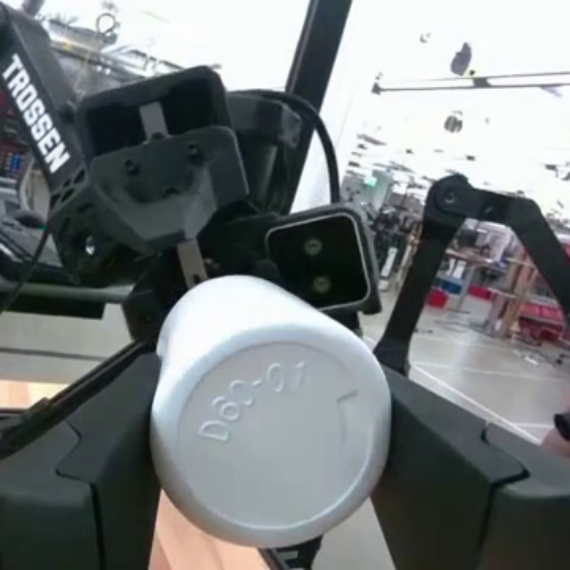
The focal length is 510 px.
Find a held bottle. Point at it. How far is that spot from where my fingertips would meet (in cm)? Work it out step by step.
Where the fingertips would meet: at (261, 379), depth ≈ 11.0 cm
Held bottle: at (268, 407), depth ≈ 7.9 cm
Forward = object depth - fingertip depth = 7.9 - 11.0 = -3.1 cm
Right of the fingertips ≈ -0.2 cm
Down from the fingertips ≈ -0.1 cm
Distance = √(forward² + right² + down²) = √((-3.1)² + (-0.2)² + (-0.1)²) = 3.1 cm
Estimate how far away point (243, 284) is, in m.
0.107
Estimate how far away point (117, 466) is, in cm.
6.7
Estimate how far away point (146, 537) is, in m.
0.084
